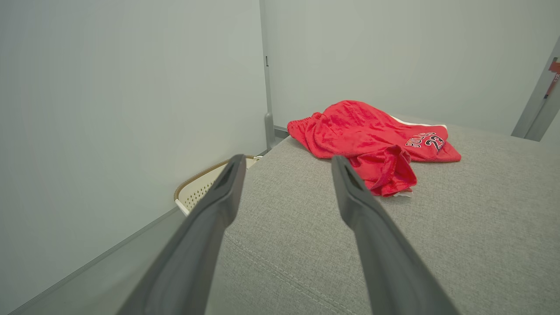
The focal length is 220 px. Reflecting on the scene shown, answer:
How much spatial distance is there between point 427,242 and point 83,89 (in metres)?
0.641

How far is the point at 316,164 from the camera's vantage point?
362 mm

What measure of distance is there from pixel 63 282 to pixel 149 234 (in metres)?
0.217

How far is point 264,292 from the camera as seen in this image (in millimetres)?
241

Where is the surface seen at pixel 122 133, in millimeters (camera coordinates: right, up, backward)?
(-378, 42, -503)

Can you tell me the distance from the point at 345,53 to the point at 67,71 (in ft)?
2.699

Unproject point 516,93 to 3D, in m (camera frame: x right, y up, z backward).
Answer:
(0.706, 0.172, -0.598)

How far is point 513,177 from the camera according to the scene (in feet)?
0.973

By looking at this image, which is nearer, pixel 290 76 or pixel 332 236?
pixel 332 236

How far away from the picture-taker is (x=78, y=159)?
446mm

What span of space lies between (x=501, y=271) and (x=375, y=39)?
76.0cm

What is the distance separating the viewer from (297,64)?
954 mm

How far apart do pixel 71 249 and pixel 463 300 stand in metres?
0.743

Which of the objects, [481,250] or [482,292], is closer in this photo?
[482,292]

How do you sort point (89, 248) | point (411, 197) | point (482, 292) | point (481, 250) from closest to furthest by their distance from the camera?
point (482, 292) → point (481, 250) → point (411, 197) → point (89, 248)

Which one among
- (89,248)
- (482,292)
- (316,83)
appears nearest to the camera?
(482,292)

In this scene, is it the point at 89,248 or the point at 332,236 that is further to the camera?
the point at 89,248

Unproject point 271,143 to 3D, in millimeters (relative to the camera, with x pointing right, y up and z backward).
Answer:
(-37, 34, -943)

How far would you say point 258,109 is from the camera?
2.745ft

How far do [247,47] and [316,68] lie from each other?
1.103 feet

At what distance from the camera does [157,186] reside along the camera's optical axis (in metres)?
0.612

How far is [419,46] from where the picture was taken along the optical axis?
686 mm

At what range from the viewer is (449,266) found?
21.2 cm
